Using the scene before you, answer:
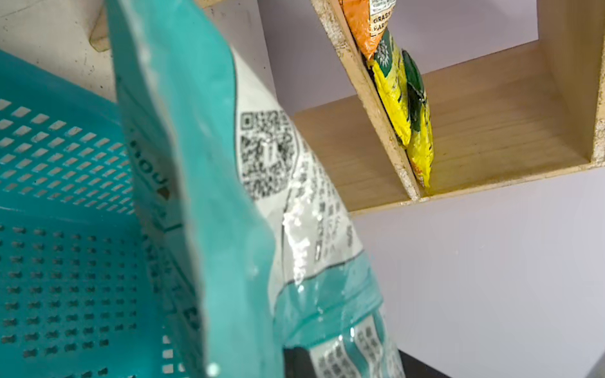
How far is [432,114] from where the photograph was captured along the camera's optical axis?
64.6 centimetres

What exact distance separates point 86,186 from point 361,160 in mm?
437

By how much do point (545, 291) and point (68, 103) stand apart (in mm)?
725

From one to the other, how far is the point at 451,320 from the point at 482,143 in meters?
0.312

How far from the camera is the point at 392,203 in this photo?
24.20 inches

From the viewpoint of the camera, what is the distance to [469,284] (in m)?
0.754

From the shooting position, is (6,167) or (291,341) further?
(6,167)

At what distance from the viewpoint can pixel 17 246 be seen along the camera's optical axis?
0.952ft

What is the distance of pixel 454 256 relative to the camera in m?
0.759

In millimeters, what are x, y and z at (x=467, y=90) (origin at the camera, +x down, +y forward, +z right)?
(-138, 636, 241)

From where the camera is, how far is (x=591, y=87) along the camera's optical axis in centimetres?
44.0

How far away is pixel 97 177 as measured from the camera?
296 mm

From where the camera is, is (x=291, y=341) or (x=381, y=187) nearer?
(x=291, y=341)

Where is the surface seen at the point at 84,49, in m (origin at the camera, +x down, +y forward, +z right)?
(-0.117, 0.370, -0.196)

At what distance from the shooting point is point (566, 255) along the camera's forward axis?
69.9 centimetres

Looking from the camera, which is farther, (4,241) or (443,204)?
(443,204)

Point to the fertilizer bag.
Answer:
(264,147)

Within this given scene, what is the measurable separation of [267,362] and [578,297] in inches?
29.74
